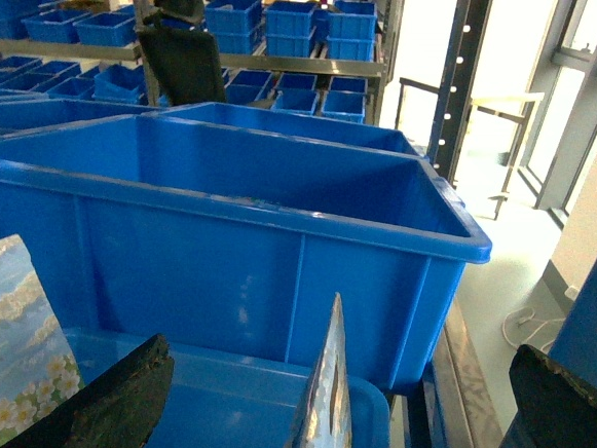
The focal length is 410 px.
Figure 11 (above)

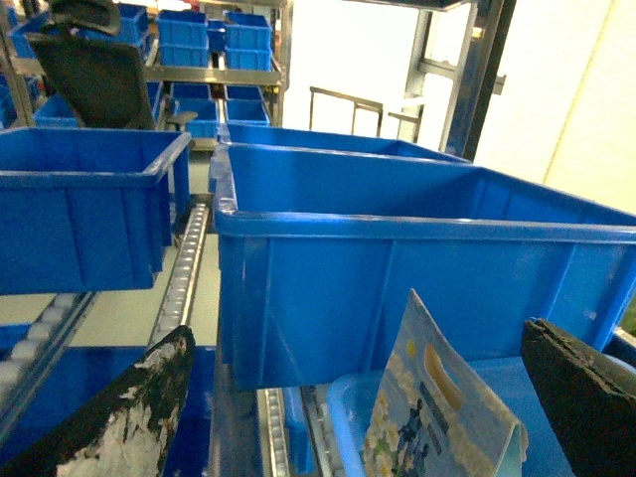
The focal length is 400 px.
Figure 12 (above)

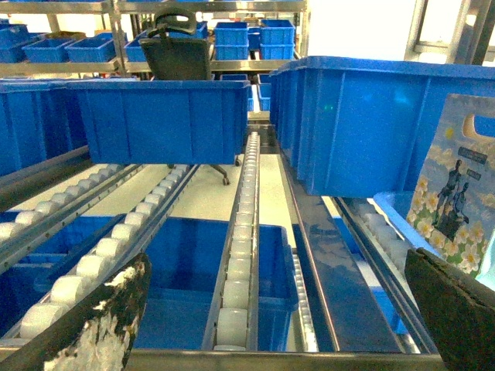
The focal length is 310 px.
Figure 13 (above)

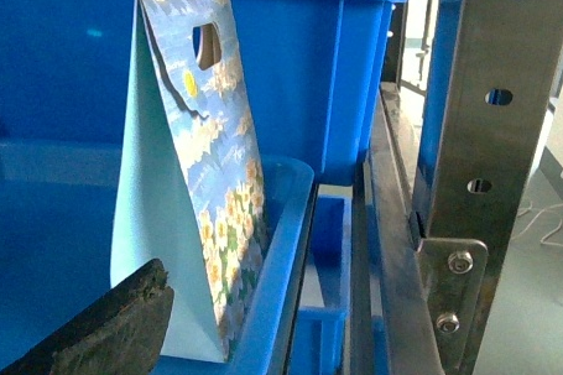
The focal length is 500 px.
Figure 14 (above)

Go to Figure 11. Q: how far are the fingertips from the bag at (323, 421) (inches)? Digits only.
3.8
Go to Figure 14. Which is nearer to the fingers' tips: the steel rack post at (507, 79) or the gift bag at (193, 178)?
gift bag
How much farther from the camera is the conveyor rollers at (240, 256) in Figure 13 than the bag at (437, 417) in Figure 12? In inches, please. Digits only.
3.9
